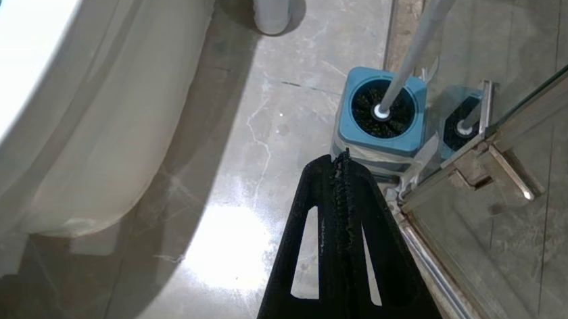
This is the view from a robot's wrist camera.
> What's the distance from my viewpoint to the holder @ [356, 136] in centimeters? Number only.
52.0
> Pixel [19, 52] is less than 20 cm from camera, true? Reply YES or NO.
NO
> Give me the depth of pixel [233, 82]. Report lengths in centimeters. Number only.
73.3
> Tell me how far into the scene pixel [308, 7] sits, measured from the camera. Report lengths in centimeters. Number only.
78.4
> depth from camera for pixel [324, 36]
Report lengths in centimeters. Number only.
76.9
